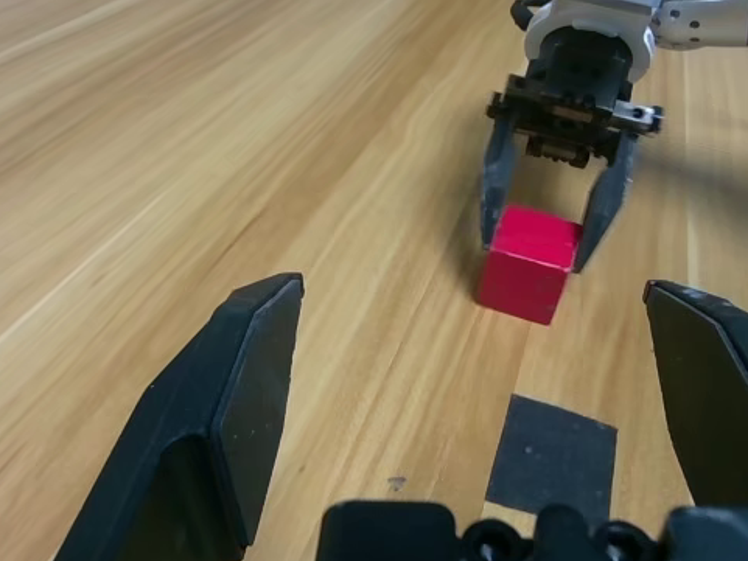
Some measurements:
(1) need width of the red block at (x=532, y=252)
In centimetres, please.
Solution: I'd estimate 3.9 cm.
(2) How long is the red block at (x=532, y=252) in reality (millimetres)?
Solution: 56 mm, roughly.
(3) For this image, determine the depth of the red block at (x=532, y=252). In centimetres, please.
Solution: It's 30.4 cm away.
